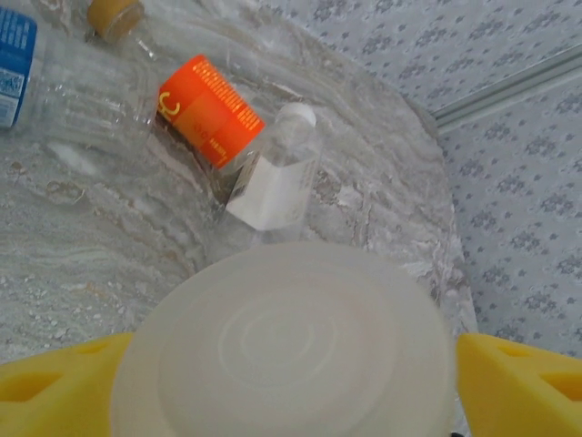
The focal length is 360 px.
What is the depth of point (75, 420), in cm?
6.6
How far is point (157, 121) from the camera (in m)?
0.30
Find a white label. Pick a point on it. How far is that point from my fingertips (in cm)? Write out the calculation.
Where the fingertips would meet: at (300, 353), depth ≈ 9.3 cm
White label: at (274, 200), depth ≈ 31.5 cm
Forward = object depth - fingertip depth = 31.5 - 9.3 = 22.2 cm
Right of the fingertips ≈ -2.0 cm
Down from the fingertips ≈ -5.1 cm
Distance = √(forward² + right² + down²) = √(22.2² + (-2.0)² + (-5.1)²) = 22.9 cm
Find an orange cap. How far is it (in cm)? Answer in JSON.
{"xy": [112, 17], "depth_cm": 25.8}
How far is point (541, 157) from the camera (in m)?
0.67
